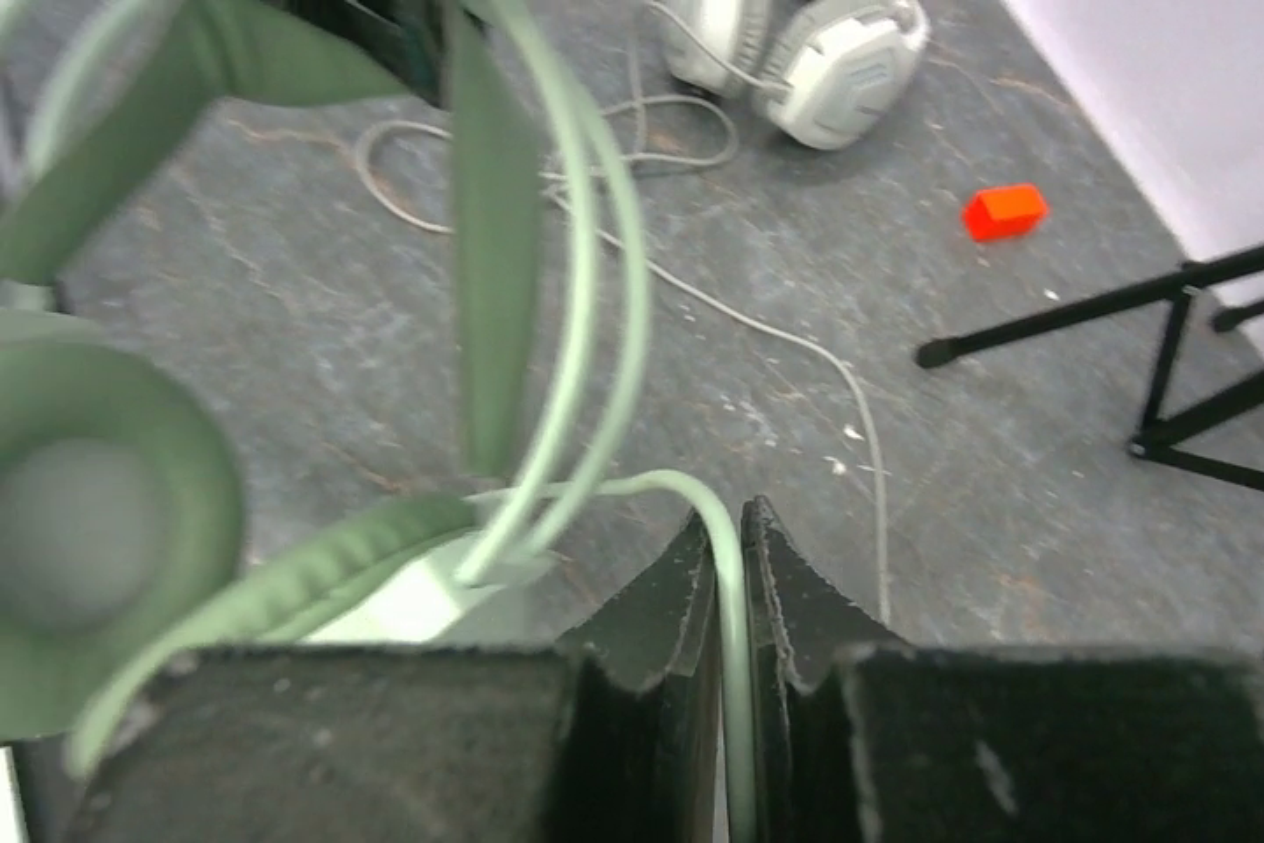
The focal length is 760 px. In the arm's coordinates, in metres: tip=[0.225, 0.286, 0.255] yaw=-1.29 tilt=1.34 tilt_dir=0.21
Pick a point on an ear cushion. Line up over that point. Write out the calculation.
Ear cushion: pixel (90, 396)
Spot straight below the gripper: (604, 671)
Gap right in the picture ≈ -0.158 m
Gap up in the picture ≈ 0.044 m
Picture right, in the arm's axes = (cos(yaw), sin(yaw)) = (cos(-1.29), sin(-1.29)) = (0.277, -0.961)
Picture up, in the arm's axes = (-sin(yaw), cos(yaw)) = (0.961, 0.277)
Move = gap right × picture right + gap up × picture up = -0.158 × (0.277, -0.961) + 0.044 × (0.961, 0.277) = (-0.001, 0.164) m
Target = tip + move = (0.225, 0.286) + (-0.001, 0.164) = (0.224, 0.450) m
Distance to move = √((-0.001)² + 0.164²) = 0.164 m
Already lined up (within 0.02 m)? 0.164 ≥ 0.02, so no
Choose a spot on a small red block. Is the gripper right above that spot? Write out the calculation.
Small red block: pixel (1005, 211)
Spot straight below the gripper: (604, 671)
Gap right in the picture ≈ 0.249 m
Gap up in the picture ≈ 0.309 m
Picture right, in the arm's axes = (cos(yaw), sin(yaw)) = (cos(-1.29), sin(-1.29)) = (0.277, -0.961)
Picture up, in the arm's axes = (-sin(yaw), cos(yaw)) = (0.961, 0.277)
Move = gap right × picture right + gap up × picture up = 0.249 × (0.277, -0.961) + 0.309 × (0.961, 0.277) = (0.366, -0.154) m
Target = tip + move = (0.225, 0.286) + (0.366, -0.154) = (0.591, 0.132) m
Distance to move = √(0.366² + (-0.154)²) = 0.397 m
Lined up (within 0.02 m)? 0.397 ≥ 0.02, so no
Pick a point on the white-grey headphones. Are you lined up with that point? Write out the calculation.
White-grey headphones: pixel (845, 53)
Spot straight below the gripper: (604, 671)
Gap right in the picture ≈ 0.105 m
Gap up in the picture ≈ 0.339 m
Picture right, in the arm's axes = (cos(yaw), sin(yaw)) = (cos(-1.29), sin(-1.29)) = (0.277, -0.961)
Picture up, in the arm's axes = (-sin(yaw), cos(yaw)) = (0.961, 0.277)
Move = gap right × picture right + gap up × picture up = 0.105 × (0.277, -0.961) + 0.339 × (0.961, 0.277) = (0.355, -0.007) m
Target = tip + move = (0.225, 0.286) + (0.355, -0.007) = (0.580, 0.279) m
Distance to move = √(0.355² + (-0.007)²) = 0.355 m
Lined up (within 0.02 m)? 0.355 ≥ 0.02, so no
